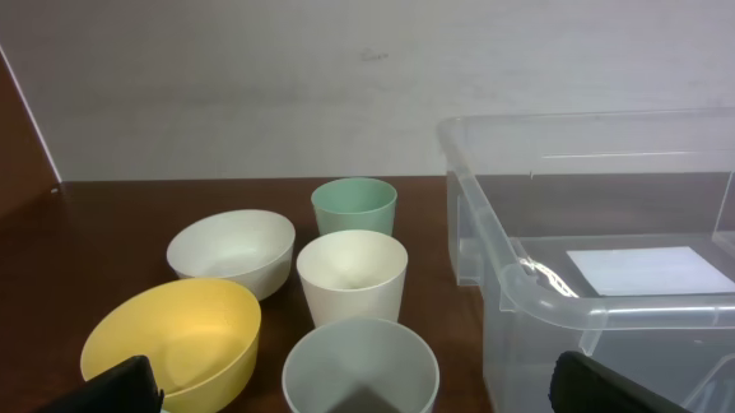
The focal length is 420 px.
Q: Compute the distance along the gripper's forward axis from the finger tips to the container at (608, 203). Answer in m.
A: 0.322 m
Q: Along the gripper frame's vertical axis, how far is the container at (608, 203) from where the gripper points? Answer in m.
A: 0.089 m down
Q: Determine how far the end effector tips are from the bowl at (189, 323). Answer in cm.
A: 28.8 cm
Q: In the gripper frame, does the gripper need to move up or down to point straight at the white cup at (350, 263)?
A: down
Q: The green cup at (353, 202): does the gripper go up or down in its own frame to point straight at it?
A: down
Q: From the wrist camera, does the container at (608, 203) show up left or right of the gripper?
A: right
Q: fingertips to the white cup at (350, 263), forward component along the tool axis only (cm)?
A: 21.5 cm
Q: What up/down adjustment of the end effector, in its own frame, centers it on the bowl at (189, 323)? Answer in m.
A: 0.148 m down
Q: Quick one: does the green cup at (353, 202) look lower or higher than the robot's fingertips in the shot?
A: higher
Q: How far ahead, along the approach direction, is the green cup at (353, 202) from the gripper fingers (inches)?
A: 12.2 in
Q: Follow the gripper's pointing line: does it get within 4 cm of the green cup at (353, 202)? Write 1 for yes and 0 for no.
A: 0
